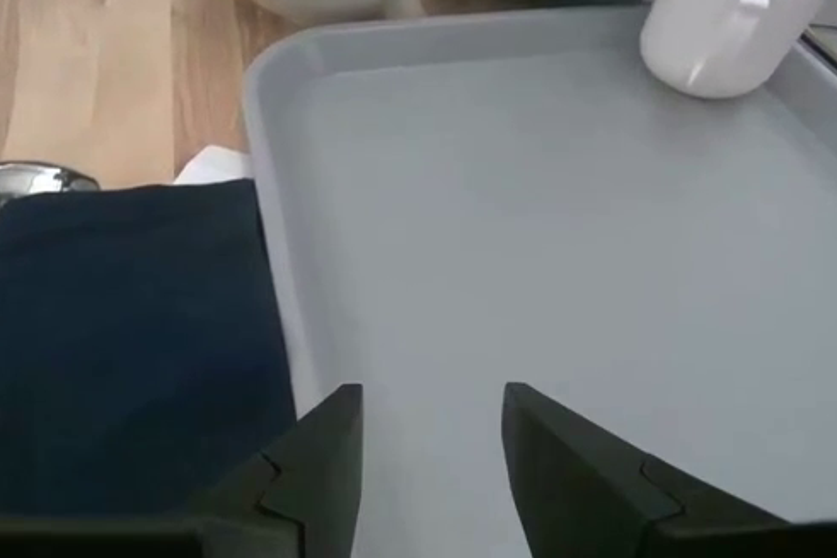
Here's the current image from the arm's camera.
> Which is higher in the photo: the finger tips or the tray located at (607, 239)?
The tray located at (607, 239) is higher in the photo.
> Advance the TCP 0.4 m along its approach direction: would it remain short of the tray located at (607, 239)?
no
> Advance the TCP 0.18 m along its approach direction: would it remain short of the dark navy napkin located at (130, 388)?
no
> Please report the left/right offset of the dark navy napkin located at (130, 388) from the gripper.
4.2 in to the left or so.
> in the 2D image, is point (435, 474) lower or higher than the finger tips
In the 2D image, point (435, 474) appears lower than the finger tips.
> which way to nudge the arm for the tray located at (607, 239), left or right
I'd say right.
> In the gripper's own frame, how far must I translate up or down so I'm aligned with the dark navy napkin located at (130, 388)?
The gripper should go 1.8 in down.
